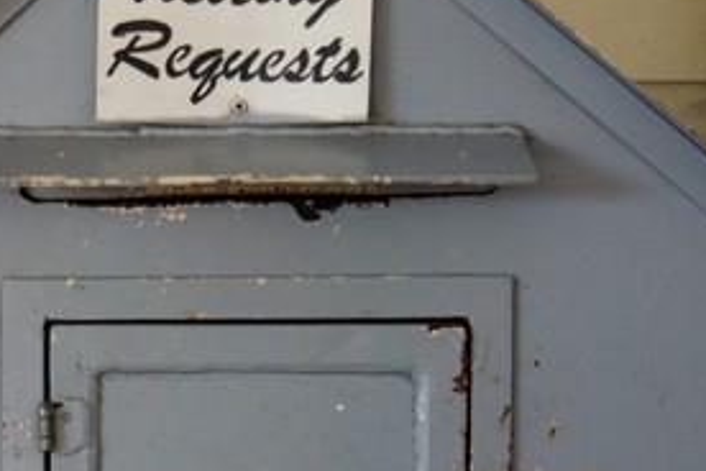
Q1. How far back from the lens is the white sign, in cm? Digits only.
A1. 75.3

